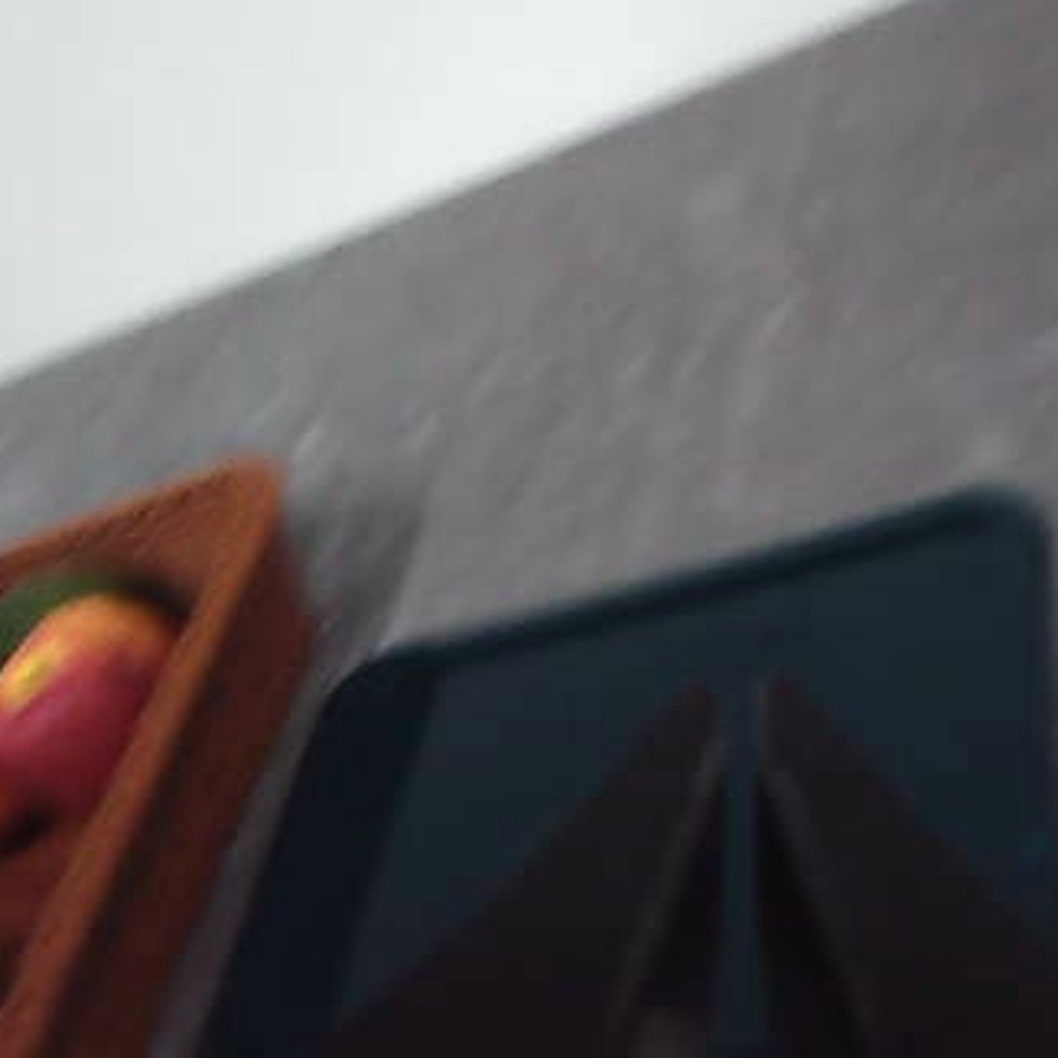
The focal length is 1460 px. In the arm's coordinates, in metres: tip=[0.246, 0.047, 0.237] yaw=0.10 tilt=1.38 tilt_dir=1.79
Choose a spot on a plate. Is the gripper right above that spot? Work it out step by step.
Plate: pixel (903, 642)
Going straight down, the gripper lands: below the image
Offset right in the image ~ -0.065 m
Offset up in the image ~ 0.217 m
Image right, in the arm's axes = (cos(yaw), sin(yaw)) = (cos(0.10), sin(0.10)) = (0.995, 0.100)
Image up, in the arm's axes = (-sin(yaw), cos(yaw)) = (-0.100, 0.995)
Move = offset right * image right + offset up * image up = -0.065 * (0.995, 0.100) + 0.217 * (-0.100, 0.995) = (-0.086, 0.209) m
Goal = tip + move = (0.246, 0.047) + (-0.086, 0.209) = (0.160, 0.256) m
Distance to move = sqrt((-0.086)**2 + 0.209**2) = 0.226 m
Lined up (within 0.02 m)? 0.226 >= 0.02, so no
